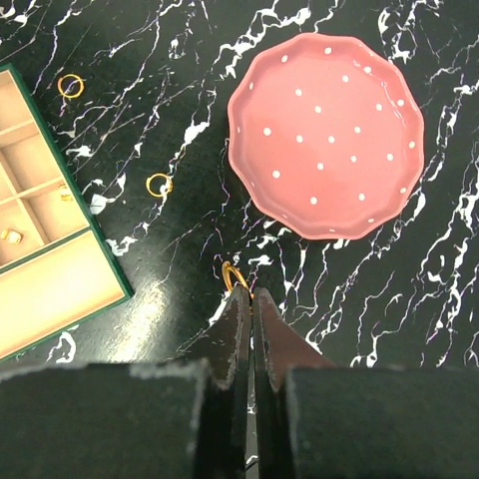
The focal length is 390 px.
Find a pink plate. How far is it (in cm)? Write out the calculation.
Position in the image: (325, 117)
Edges: (325, 36), (325, 238)
Span in the image = 238 - 36 = 202 px
Real span: about 19.2 cm
Distance from the camera = focal length * real span / span in the image = 390 * 19.2 / 202 = 37.1 cm
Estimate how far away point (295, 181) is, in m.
0.373
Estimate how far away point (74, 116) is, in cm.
34.5
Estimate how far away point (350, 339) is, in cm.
39.2
